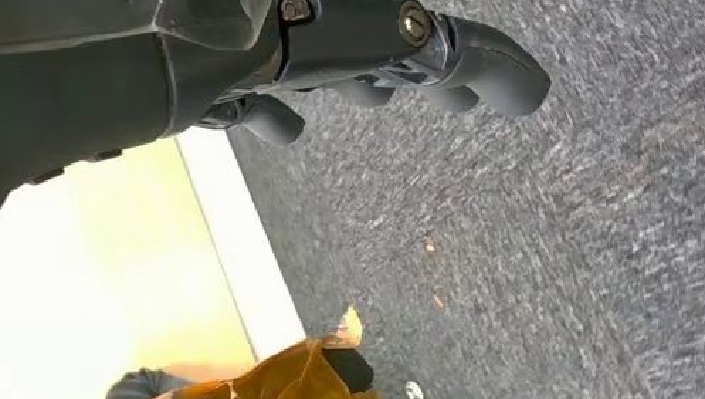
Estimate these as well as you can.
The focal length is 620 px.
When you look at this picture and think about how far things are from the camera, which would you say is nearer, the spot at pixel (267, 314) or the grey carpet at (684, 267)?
The grey carpet at (684, 267).
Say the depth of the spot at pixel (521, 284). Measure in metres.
~0.683 m.
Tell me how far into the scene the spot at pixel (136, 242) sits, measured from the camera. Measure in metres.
~1.232 m.
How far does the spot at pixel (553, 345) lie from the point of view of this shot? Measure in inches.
~25.9 in.
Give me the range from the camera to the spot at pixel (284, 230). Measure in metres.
~1.143 m.
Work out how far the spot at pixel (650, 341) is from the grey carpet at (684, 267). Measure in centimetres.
~8.4 cm.
